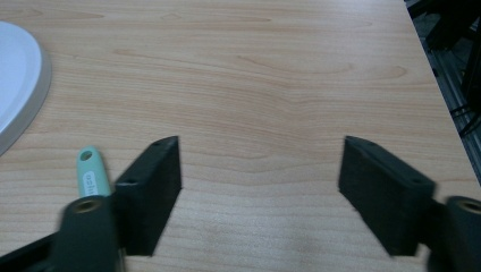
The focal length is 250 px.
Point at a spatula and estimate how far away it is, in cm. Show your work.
Position in the image: (91, 175)
Edges: (77, 173), (104, 170)
Size in the image = √((104 − 77)² + (173 − 170)²) = 27 px
Real size ≈ 1.6 cm
Depth = focal length × real size ÷ size in the image = 250 × 1.6 ÷ 27 = 14.8 cm
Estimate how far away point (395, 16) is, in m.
0.241
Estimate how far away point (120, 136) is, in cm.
17.7
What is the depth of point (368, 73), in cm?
20.0
